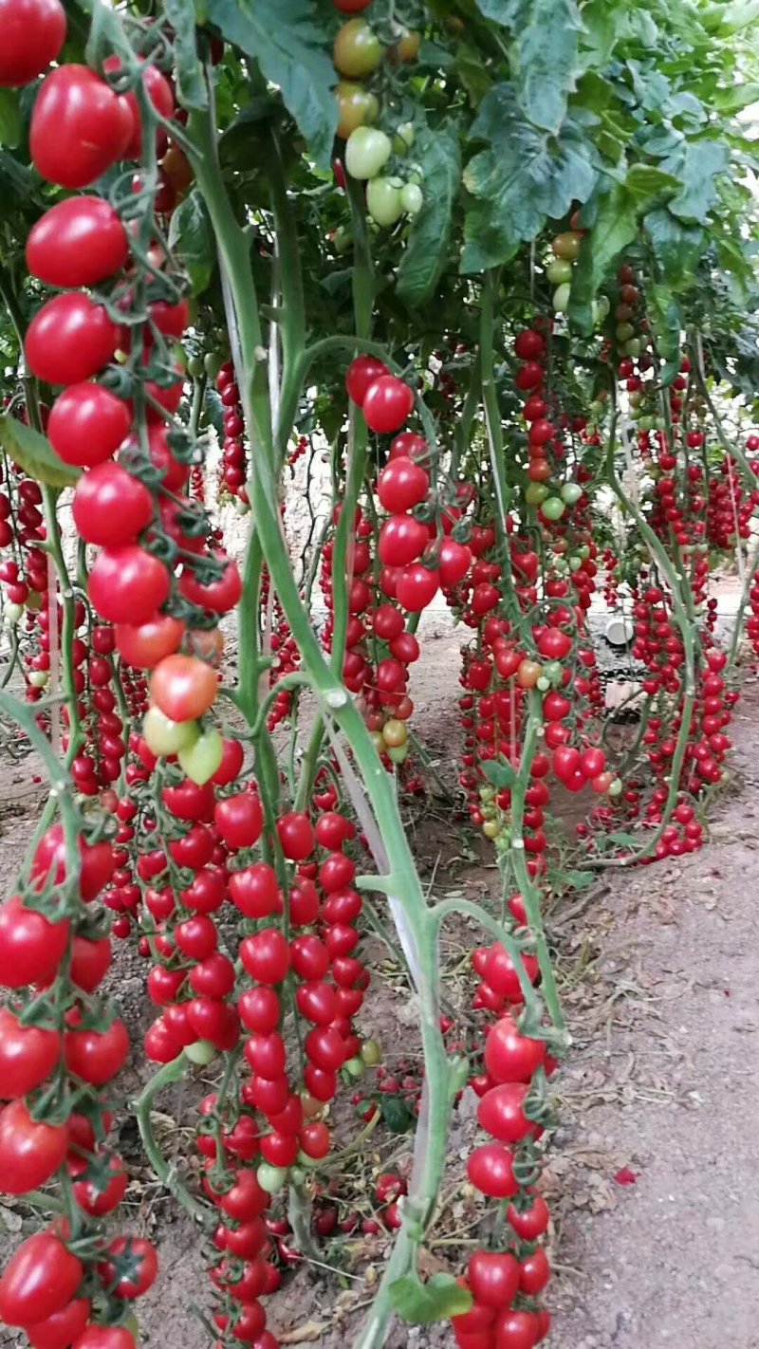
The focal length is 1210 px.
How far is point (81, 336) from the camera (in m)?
0.330
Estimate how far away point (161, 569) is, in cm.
33.4
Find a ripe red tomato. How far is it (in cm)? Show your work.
Pixel: (77, 127)
Endpoints: (70, 186), (85, 66)
Size in pixels = sqrt((85 - 70)^2 + (186 - 66)^2) = 121 px
True size ≈ 3.2 cm
Depth = focal length * true size / size in pixels = 1210 * 3.2 / 121 = 32.0 cm
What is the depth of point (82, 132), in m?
0.320
